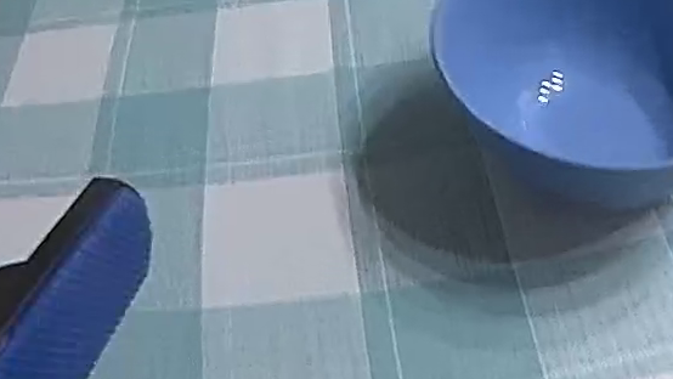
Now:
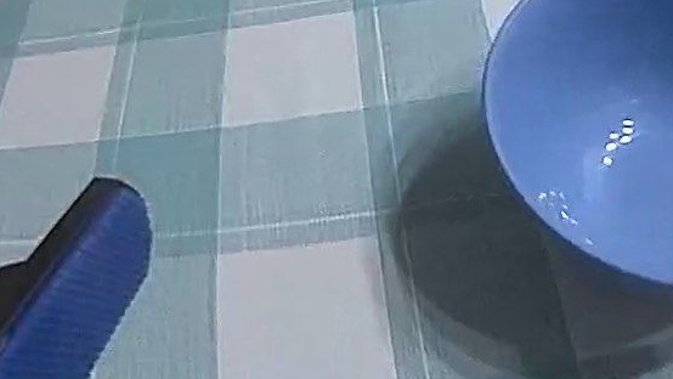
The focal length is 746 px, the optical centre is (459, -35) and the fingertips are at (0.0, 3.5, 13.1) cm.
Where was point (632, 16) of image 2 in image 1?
out of view
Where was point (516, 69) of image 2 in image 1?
[463, 20]
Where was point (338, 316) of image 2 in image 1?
[308, 234]
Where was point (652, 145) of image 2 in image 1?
[581, 92]
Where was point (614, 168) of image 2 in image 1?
[547, 105]
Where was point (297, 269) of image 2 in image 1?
[273, 197]
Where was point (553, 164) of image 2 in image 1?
[495, 97]
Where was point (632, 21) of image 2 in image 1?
out of view
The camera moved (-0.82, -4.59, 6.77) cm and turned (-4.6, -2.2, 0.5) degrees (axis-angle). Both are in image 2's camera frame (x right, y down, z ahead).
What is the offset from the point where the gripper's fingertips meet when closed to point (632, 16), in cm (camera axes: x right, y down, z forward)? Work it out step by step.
In image 1: out of view, so can't triangulate
Depth by eye: about 33.4 cm
Right of the camera: about 7.9 cm
Down from the camera: about 2.3 cm
Offset = (right, down, depth) - fingertips = (7.9, 2.3, 33.4) - (0.0, 3.5, 13.1) = (7.9, -1.2, 20.3) cm
Would closing now pinch that exact spot? no
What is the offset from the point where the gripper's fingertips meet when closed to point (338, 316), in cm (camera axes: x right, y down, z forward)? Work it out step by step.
In image 1: (308, 234)
Lens distortion: too large to triangulate
Depth by eye: about 29.1 cm
Right of the camera: about -5.2 cm
Down from the camera: about 15.0 cm
Offset = (right, down, depth) - fingertips = (-5.2, 15.0, 29.1) - (0.0, 3.5, 13.1) = (-5.2, 11.5, 16.0) cm
Would closing now pinch that exact spot? no
